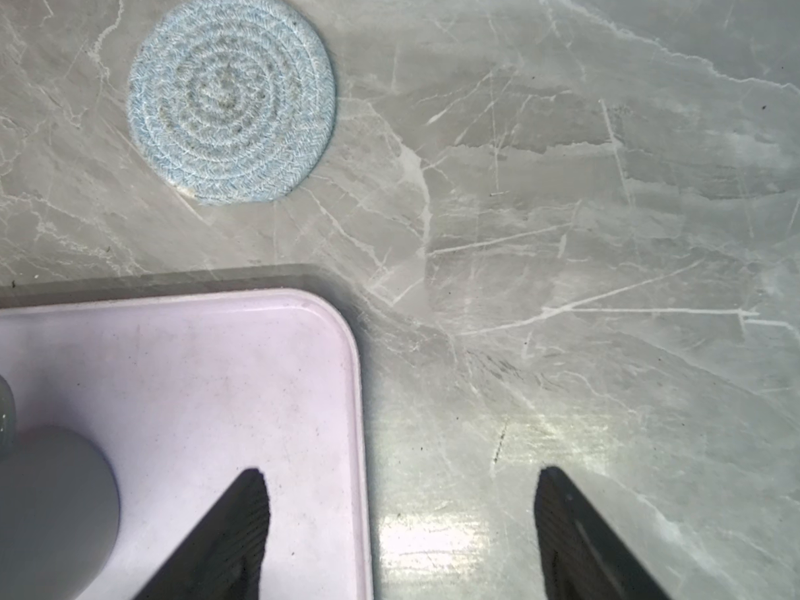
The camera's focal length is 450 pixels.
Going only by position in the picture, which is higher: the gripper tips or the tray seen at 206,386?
the tray seen at 206,386
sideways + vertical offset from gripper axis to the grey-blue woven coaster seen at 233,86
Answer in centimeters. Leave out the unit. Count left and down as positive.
8.2, -5.0
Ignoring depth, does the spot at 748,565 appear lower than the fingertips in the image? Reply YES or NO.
YES
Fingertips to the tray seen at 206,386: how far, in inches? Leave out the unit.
6.0
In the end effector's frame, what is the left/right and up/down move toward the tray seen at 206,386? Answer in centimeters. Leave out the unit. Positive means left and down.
9.2, 6.9
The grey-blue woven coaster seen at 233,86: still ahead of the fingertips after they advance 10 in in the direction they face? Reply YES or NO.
NO
